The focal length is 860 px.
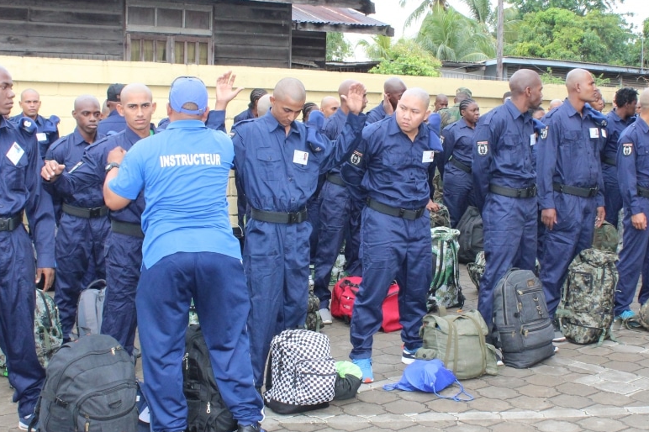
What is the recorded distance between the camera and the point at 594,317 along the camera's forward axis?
732 centimetres

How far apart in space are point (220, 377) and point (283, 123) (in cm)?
175

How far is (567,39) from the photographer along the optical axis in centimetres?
4662

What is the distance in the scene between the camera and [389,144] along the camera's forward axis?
637cm

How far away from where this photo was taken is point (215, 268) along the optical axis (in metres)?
4.77

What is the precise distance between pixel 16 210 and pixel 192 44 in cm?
956

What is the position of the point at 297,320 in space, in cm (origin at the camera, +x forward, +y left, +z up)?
(586, 18, -71)

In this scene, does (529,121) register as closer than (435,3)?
Yes

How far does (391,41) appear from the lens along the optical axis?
37854 mm

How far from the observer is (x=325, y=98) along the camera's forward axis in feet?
33.7

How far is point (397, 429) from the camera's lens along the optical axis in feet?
17.4

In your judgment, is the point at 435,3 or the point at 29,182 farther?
the point at 435,3

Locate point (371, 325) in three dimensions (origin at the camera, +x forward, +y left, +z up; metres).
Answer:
(6.29, -0.35, -0.80)

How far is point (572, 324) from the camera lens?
741cm

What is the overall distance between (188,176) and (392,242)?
6.54ft

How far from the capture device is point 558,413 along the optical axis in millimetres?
5568

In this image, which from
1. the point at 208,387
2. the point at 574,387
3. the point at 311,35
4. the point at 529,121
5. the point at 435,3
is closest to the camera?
the point at 208,387

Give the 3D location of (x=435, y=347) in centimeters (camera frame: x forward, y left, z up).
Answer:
(633, -82, -97)

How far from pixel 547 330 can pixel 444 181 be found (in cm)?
383

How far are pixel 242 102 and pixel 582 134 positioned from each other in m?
4.41

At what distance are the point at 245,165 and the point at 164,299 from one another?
49.7 inches

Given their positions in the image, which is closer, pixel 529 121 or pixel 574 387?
pixel 574 387

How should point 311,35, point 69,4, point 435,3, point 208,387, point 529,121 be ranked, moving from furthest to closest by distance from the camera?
point 435,3, point 311,35, point 69,4, point 529,121, point 208,387
